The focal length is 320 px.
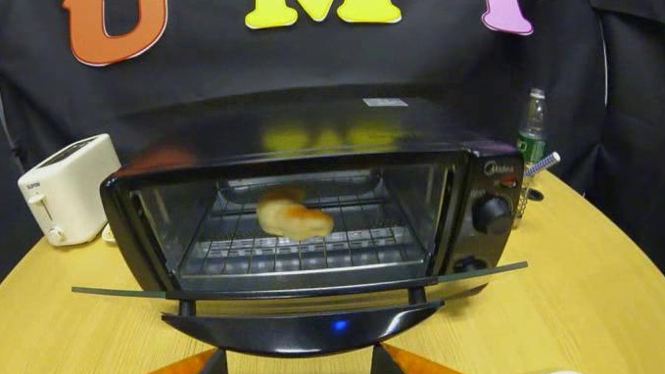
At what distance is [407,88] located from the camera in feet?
2.037

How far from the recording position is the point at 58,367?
17.5cm

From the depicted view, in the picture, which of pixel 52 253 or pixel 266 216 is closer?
pixel 266 216

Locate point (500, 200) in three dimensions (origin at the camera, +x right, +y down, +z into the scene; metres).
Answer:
(0.124, 0.008, 0.207)

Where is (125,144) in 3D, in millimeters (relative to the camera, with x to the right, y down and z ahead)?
(-461, -124, 593)

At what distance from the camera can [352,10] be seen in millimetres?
542

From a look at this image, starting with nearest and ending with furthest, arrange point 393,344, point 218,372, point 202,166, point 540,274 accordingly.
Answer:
point 218,372
point 202,166
point 393,344
point 540,274

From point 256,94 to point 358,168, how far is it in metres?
0.479

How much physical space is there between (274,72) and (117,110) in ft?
1.192

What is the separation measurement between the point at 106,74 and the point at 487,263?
2.548 ft

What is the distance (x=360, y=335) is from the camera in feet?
0.387

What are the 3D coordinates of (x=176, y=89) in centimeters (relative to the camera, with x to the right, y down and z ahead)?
(-31.4, -24.0, 56.5)

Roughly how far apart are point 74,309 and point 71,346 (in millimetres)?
65

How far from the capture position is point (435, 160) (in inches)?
7.72

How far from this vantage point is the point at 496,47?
23.14 inches

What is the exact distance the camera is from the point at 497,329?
24.3 cm

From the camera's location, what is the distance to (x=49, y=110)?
51.0 centimetres

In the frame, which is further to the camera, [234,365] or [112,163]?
[112,163]

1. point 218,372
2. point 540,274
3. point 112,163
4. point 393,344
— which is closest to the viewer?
point 218,372

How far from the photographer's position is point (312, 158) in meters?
0.187

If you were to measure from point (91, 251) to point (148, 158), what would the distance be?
0.301 metres

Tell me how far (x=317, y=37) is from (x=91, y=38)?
20.19 inches

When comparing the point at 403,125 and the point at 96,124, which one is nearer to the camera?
the point at 403,125
